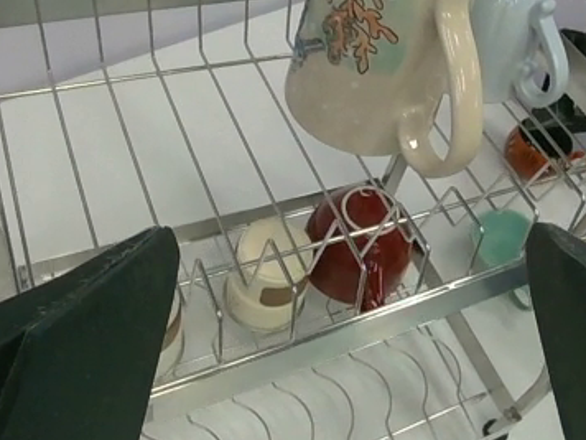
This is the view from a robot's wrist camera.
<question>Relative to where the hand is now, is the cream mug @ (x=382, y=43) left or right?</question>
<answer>right</answer>
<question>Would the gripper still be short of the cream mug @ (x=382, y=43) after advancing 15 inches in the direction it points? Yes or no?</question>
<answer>no</answer>
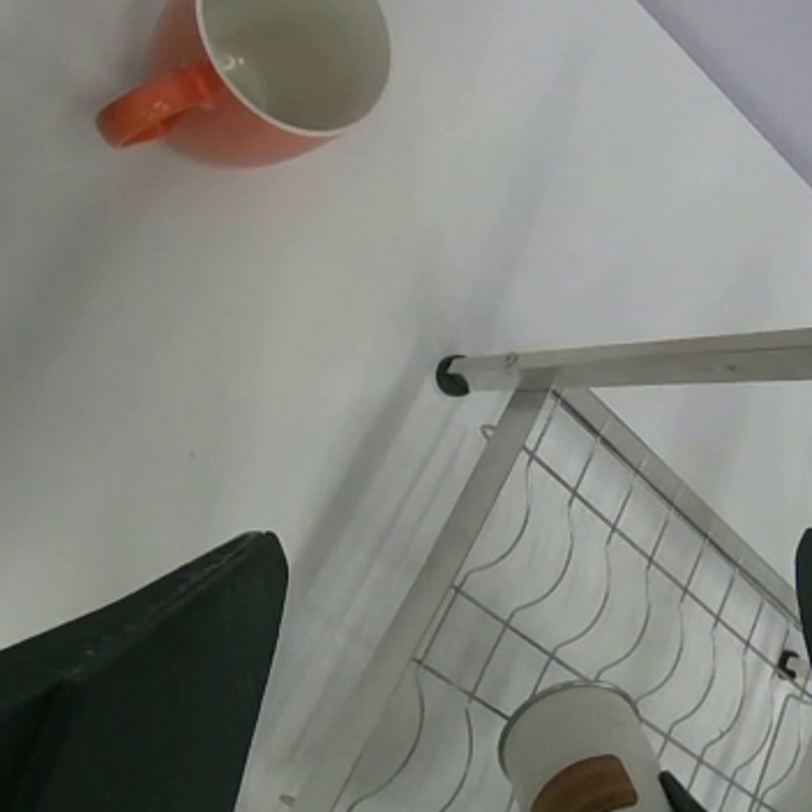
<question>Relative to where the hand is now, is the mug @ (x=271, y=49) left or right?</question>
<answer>left</answer>
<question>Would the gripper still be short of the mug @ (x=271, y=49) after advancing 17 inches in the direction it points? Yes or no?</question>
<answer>no</answer>
